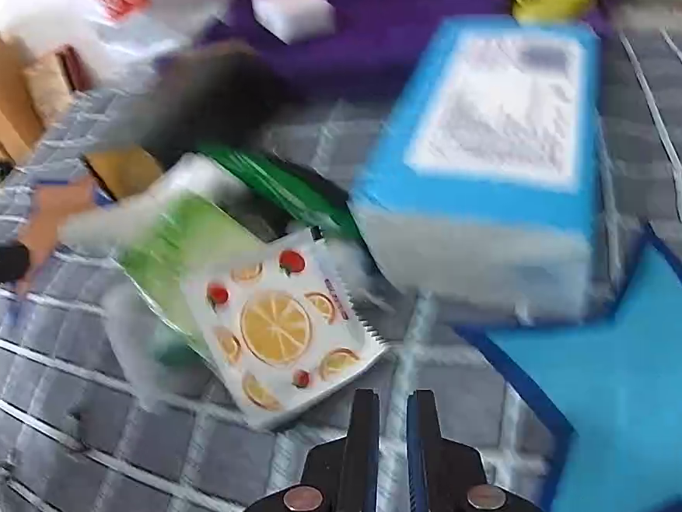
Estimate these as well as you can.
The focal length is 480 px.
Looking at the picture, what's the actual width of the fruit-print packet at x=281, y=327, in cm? 6.1
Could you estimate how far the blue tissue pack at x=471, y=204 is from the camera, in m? 0.165
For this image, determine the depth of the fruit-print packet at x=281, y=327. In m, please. 0.188
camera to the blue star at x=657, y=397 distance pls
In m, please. 0.159
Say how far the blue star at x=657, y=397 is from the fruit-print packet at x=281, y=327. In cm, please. 15.0
